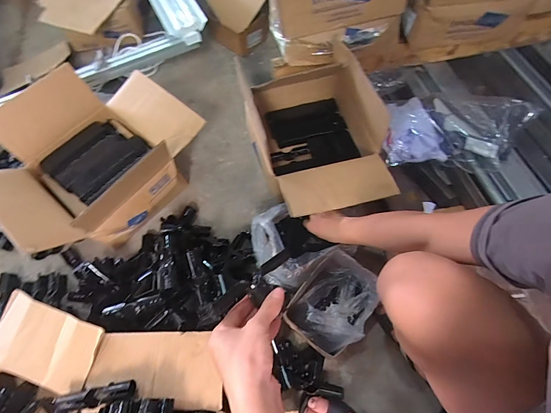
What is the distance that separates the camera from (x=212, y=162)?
0.978 metres

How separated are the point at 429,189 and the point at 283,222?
0.410 metres

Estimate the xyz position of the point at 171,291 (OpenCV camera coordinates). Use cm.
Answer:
(-22.0, 17.9, 67.2)

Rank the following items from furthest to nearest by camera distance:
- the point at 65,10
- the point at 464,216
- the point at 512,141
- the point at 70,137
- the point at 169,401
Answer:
the point at 65,10, the point at 70,137, the point at 512,141, the point at 169,401, the point at 464,216

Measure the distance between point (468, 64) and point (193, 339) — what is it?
114.1 cm

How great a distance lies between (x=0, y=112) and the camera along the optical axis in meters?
0.781

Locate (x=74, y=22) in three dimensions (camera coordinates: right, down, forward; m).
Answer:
(-0.694, -0.634, 1.098)

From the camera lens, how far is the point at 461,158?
0.848 m

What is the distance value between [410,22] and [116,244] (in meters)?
0.992

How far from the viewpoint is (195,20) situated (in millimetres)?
959

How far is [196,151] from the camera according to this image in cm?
98.3

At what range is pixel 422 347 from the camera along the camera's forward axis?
0.395 meters

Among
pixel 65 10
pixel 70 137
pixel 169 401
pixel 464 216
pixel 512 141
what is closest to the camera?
pixel 464 216

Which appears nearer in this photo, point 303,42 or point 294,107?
point 303,42

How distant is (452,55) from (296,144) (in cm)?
57.7

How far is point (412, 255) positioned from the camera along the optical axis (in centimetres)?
42.9

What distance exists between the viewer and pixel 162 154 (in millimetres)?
721

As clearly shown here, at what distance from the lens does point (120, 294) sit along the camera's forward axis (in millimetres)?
755

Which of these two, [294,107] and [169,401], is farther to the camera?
[294,107]

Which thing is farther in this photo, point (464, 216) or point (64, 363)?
point (64, 363)

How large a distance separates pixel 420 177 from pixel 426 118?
0.514ft

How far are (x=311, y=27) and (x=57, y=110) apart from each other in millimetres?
706

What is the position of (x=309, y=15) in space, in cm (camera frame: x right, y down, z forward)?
(8.2, -46.3, 77.2)
